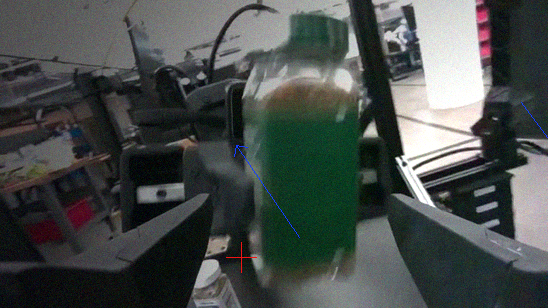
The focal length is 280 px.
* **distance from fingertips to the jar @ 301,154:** 2.0 cm
